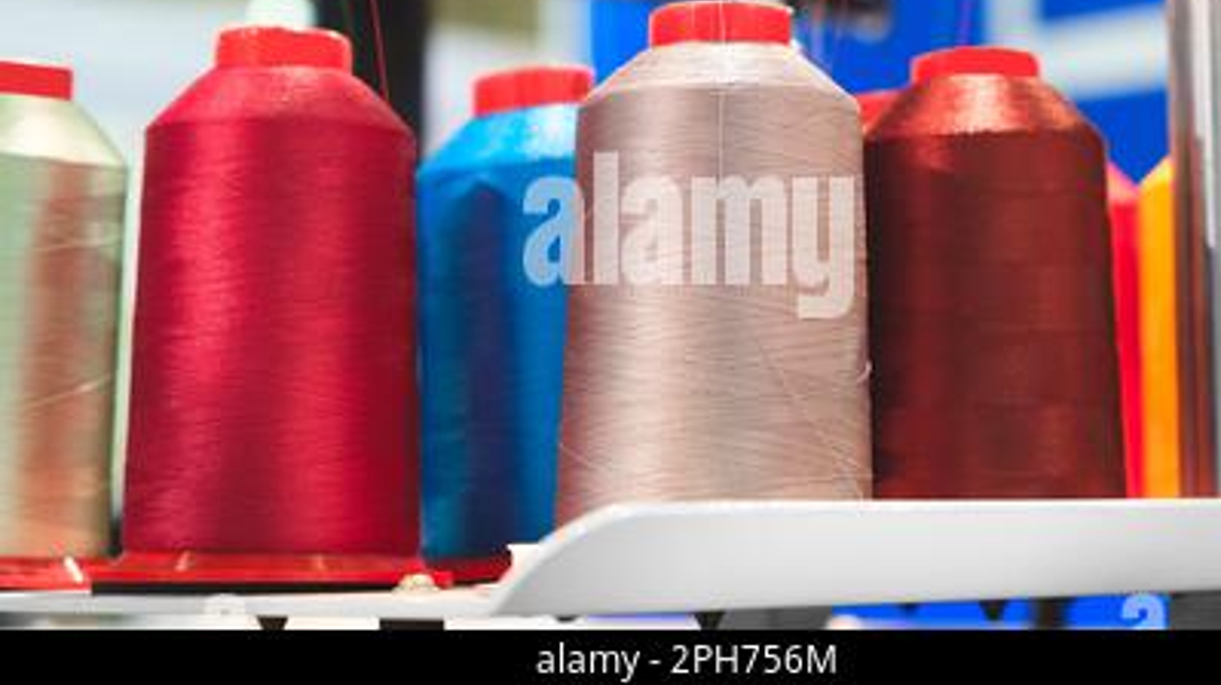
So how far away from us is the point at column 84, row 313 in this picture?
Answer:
about 75.8 centimetres
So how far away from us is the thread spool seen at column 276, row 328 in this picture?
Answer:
about 70.3 centimetres
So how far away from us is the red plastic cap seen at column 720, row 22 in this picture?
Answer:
about 70.3 centimetres
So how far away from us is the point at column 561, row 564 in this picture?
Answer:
about 57.2 centimetres
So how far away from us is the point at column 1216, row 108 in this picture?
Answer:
about 74.5 centimetres
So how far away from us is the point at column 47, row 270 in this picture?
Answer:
about 75.1 centimetres
